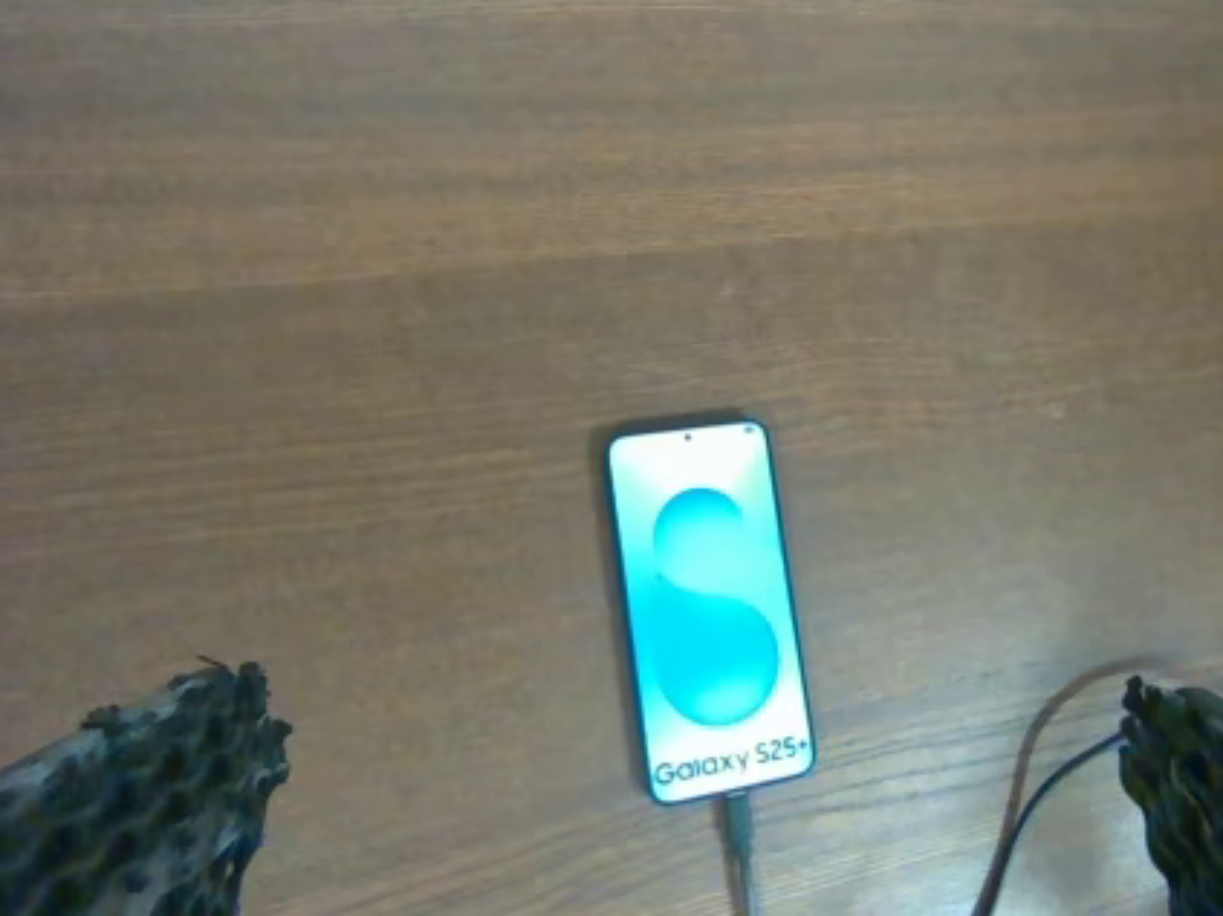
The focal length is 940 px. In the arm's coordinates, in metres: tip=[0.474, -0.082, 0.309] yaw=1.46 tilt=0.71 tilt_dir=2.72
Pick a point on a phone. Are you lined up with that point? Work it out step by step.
Phone: pixel (715, 654)
Going straight down, the gripper lands at: (521, 632)
Offset right in the image ~ 0.082 m
Offset up in the image ~ -0.009 m
Image right, in the arm's axes = (cos(yaw), sin(yaw)) = (cos(1.46), sin(1.46)) = (0.111, 0.994)
Image up, in the arm's axes = (-sin(yaw), cos(yaw)) = (-0.994, 0.111)
Move = offset right * image right + offset up * image up = 0.082 * (0.111, 0.994) + (-0.009) * (-0.994, 0.111) = (0.018, 0.081) m
Target = tip + move = (0.474, -0.082) + (0.018, 0.081) = (0.492, -0.001) m
Distance to move = sqrt(0.018**2 + 0.081**2) = 0.083 m
Lined up (within 0.02 m)? 0.083 >= 0.02, so no
